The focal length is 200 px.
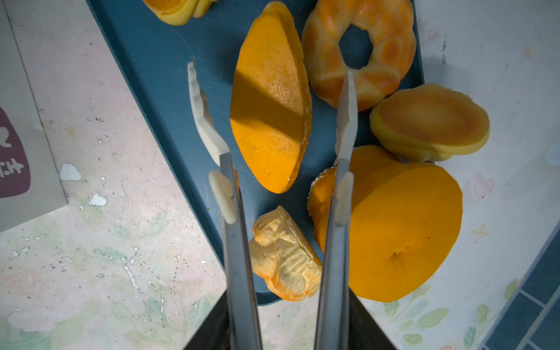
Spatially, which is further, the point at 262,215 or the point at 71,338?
the point at 71,338

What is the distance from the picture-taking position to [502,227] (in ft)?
0.92

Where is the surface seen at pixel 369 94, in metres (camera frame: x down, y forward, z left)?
(-0.077, 0.183, -0.079)

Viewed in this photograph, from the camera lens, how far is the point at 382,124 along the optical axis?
0.18m

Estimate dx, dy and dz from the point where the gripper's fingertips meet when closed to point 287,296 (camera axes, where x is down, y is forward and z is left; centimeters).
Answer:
(4.0, 7.4, -0.3)

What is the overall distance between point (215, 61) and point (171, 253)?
20.6cm

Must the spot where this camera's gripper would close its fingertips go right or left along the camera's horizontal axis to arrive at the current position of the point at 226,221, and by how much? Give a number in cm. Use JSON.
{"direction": "left", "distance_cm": 2.3}

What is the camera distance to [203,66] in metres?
0.19

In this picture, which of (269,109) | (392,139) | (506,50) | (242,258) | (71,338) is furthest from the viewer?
(71,338)

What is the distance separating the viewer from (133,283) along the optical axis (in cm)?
24.1

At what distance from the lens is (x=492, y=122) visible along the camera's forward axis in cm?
23.9

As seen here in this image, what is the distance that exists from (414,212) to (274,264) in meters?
0.12

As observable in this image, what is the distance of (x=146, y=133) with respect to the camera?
20.1cm

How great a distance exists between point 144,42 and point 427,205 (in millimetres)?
272

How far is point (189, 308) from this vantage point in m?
0.26

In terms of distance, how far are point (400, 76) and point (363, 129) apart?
5.4 cm

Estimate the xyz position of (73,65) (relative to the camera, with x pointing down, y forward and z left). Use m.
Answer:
(-0.101, 0.181, 0.193)

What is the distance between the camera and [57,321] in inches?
9.57

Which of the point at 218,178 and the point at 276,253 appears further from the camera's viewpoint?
the point at 276,253

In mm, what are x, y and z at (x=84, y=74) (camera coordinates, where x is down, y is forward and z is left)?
(-95, 183, 186)

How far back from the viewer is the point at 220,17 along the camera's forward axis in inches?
6.99

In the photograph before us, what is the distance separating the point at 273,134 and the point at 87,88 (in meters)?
0.18

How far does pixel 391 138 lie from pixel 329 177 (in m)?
0.06

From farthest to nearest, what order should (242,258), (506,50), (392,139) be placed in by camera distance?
1. (506,50)
2. (392,139)
3. (242,258)

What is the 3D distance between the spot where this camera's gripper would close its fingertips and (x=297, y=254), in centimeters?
6.6

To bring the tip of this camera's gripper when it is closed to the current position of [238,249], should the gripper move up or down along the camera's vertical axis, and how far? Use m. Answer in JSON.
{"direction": "up", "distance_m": 0.026}
